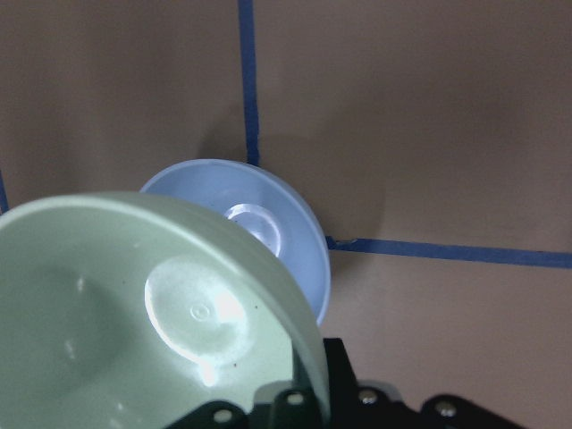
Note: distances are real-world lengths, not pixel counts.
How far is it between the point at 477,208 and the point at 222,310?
0.542ft

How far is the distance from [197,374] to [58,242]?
9.2 cm

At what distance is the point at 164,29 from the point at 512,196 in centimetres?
24.5

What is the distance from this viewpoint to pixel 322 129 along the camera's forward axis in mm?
266

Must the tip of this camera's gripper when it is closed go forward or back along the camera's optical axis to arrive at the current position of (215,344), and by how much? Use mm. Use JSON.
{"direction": "forward", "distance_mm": 34}

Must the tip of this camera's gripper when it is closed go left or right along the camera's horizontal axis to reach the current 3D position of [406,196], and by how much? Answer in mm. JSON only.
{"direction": "right", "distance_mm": 63}

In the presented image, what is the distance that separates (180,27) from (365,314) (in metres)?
0.232

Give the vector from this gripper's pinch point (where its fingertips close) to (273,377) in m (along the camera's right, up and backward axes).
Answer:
(-0.018, -0.011, -0.015)

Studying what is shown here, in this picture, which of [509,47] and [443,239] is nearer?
[509,47]

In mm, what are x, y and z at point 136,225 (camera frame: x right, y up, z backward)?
(-58, -4, -158)

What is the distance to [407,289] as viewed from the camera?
10.97 inches

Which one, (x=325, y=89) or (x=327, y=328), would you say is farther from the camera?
(x=327, y=328)

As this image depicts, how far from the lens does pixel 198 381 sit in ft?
0.652

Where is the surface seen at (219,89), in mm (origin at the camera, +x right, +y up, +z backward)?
(-46, 84, -278)

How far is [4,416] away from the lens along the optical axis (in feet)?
0.505

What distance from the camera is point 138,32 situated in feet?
0.932

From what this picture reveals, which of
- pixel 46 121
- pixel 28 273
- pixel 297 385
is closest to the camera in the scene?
pixel 297 385

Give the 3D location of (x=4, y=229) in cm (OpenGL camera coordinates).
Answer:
(-8.9, -0.5, -12.9)

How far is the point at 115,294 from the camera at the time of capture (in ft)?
0.598

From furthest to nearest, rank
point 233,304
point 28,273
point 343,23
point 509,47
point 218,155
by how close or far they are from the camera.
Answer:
1. point 218,155
2. point 343,23
3. point 509,47
4. point 233,304
5. point 28,273

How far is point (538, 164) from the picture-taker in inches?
9.27

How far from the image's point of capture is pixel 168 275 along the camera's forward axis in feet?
0.611

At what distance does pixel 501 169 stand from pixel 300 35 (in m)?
0.144

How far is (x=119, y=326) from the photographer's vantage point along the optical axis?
0.186m

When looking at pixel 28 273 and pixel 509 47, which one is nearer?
pixel 28 273

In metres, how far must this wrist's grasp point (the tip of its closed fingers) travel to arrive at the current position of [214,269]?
0.057

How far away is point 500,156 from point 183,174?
187mm
